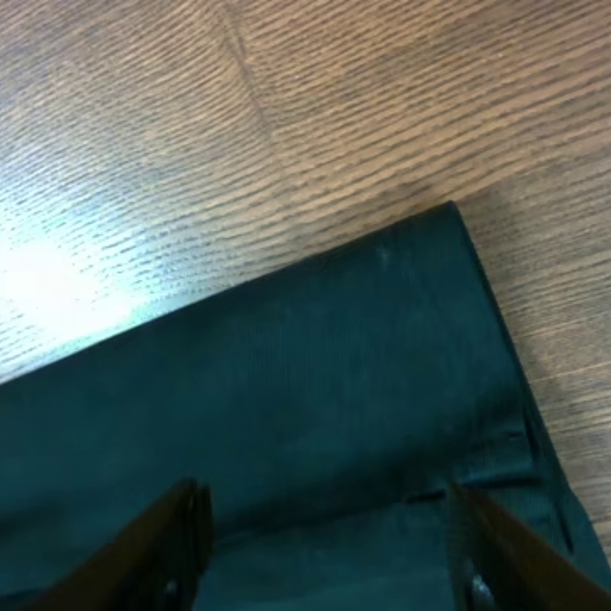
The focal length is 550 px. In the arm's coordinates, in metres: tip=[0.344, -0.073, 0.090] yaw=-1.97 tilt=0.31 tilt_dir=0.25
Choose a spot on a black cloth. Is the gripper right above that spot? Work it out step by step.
Black cloth: pixel (319, 391)
Spot straight below the gripper: (382, 355)
Error right in the picture ≈ -0.022 m
Error up in the picture ≈ -0.015 m
Picture right, in the arm's axes = (cos(yaw), sin(yaw)) = (cos(-1.97), sin(-1.97)) = (-0.389, -0.921)
Picture up, in the arm's axes = (-sin(yaw), cos(yaw)) = (0.921, -0.389)
Move = error right × picture right + error up × picture up = -0.022 × (-0.389, -0.921) + (-0.015) × (0.921, -0.389) = (-0.005, 0.026) m
New position = tip + move = (0.344, -0.073) + (-0.005, 0.026) = (0.339, -0.047) m
Length of the move = √((-0.005)² + 0.026²) = 0.026 m
Lined up (within 0.02 m)? 0.026 ≥ 0.02, so no
